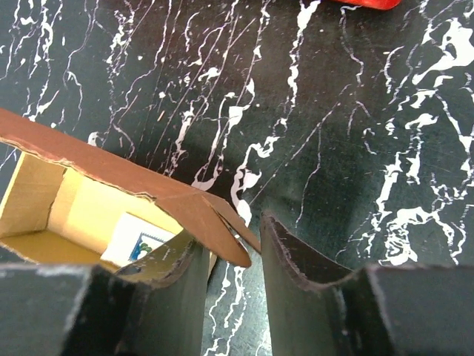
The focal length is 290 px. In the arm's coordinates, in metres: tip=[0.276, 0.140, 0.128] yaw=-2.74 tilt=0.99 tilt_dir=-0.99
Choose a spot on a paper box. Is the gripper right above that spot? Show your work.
Paper box: pixel (76, 202)
Where the gripper would land: (271, 214)
Error right in the picture ≈ -0.199 m
Error up in the picture ≈ 0.013 m
Picture right, in the arm's axes = (cos(yaw), sin(yaw)) = (cos(-2.74), sin(-2.74)) = (-0.920, -0.391)
Picture up, in the arm's axes = (-sin(yaw), cos(yaw)) = (0.391, -0.920)
Move = error right × picture right + error up × picture up = -0.199 × (-0.920, -0.391) + 0.013 × (0.391, -0.920) = (0.188, 0.066) m
Target = tip + move = (0.276, 0.140) + (0.188, 0.066) = (0.464, 0.206) m
Length of the move = √(0.188² + 0.066²) = 0.199 m
Lined up (within 0.02 m)? 0.199 ≥ 0.02, so no
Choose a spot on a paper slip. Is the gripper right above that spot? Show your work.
Paper slip: pixel (135, 237)
Where the gripper would land: (271, 214)
Error right in the picture ≈ -0.129 m
Error up in the picture ≈ -0.021 m
Picture right, in the arm's axes = (cos(yaw), sin(yaw)) = (cos(-2.74), sin(-2.74)) = (-0.920, -0.391)
Picture up, in the arm's axes = (-sin(yaw), cos(yaw)) = (0.391, -0.920)
Move = error right × picture right + error up × picture up = -0.129 × (-0.920, -0.391) + (-0.021) × (0.391, -0.920) = (0.110, 0.070) m
Target = tip + move = (0.276, 0.140) + (0.110, 0.070) = (0.386, 0.210) m
Length of the move = √(0.110² + 0.070²) = 0.130 m
Lined up (within 0.02 m)? 0.130 ≥ 0.02, so no
